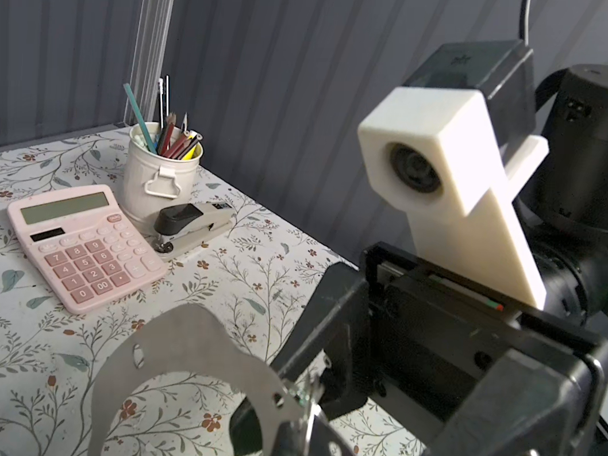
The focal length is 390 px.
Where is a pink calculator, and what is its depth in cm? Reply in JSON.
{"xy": [85, 245], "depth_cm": 44.1}
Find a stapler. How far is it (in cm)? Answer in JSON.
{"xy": [188, 224], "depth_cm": 50.5}
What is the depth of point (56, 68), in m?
0.60
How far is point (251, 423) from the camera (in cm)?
14.0
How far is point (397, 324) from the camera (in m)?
0.17
